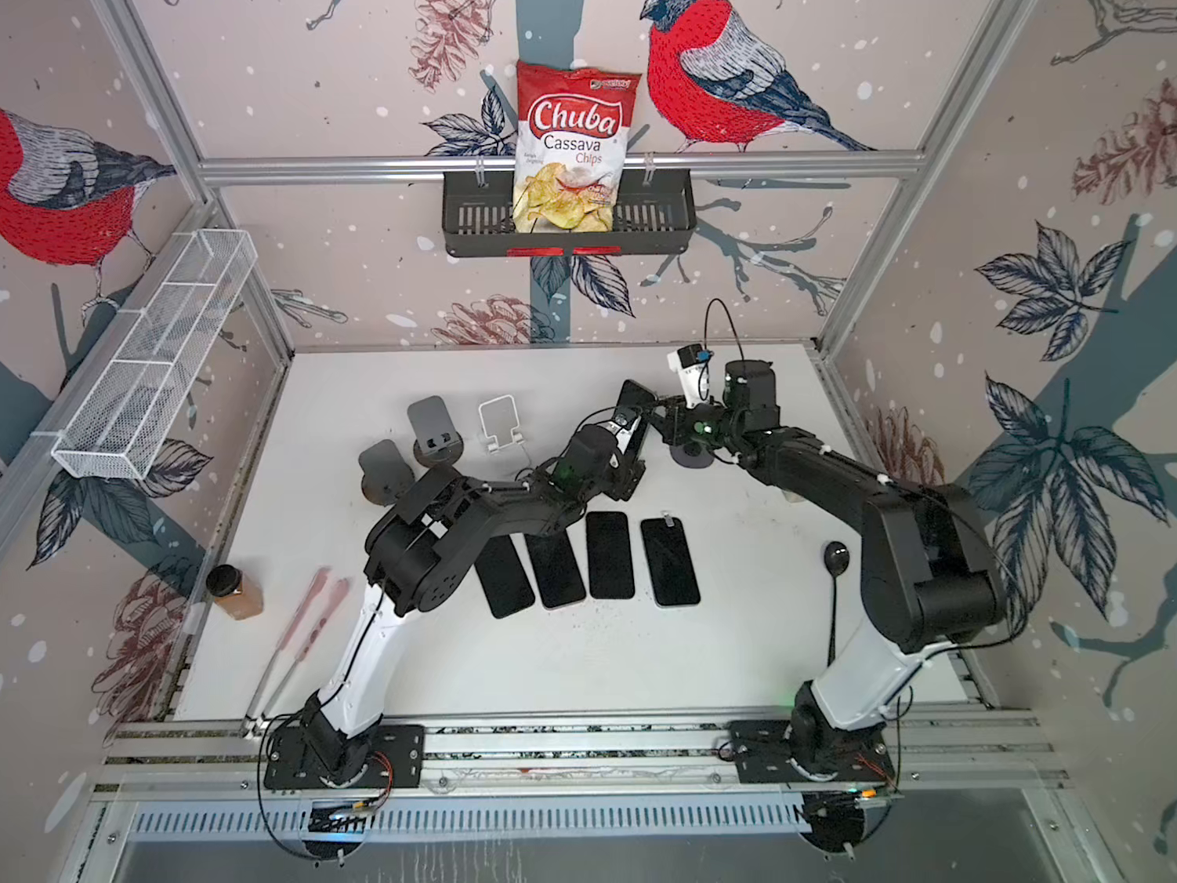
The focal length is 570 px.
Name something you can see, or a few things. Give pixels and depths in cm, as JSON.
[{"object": "black phone", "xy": [610, 567], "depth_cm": 90.3}, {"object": "black phone", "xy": [666, 546], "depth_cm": 94.3}, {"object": "wooden round phone stand", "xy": [437, 441], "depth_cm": 101.1}, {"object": "purple edged phone on stand", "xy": [559, 580], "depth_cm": 90.2}, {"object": "red cassava chips bag", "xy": [566, 179], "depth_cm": 87.9}, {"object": "white wire mesh basket", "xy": [114, 424], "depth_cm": 71.5}]
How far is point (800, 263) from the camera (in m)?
1.125
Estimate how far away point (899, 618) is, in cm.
49.0
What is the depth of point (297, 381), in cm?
122.2
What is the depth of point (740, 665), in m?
0.822
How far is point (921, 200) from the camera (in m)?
0.980
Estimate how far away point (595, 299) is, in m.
1.205
